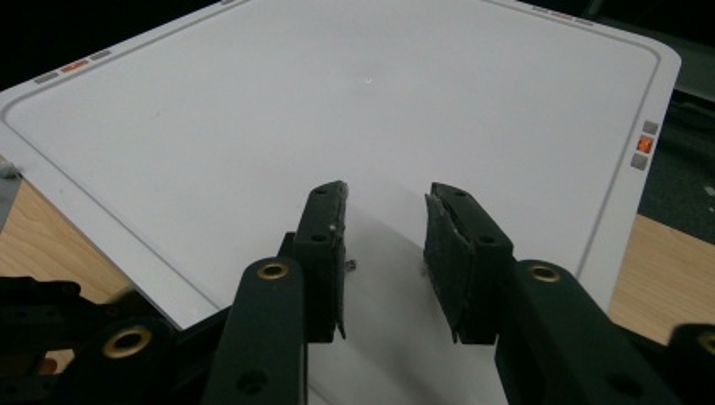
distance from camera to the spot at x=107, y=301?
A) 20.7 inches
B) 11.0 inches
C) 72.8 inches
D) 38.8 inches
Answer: B
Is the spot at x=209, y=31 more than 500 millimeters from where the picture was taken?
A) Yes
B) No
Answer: B
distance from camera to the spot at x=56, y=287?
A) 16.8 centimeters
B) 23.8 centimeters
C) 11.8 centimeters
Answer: A
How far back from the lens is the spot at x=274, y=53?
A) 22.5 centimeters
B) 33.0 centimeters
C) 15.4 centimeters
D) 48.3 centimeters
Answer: A
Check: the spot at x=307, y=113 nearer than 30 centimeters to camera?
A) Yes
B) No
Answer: A
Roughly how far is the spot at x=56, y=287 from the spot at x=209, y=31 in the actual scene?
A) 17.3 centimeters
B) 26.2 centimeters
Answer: A
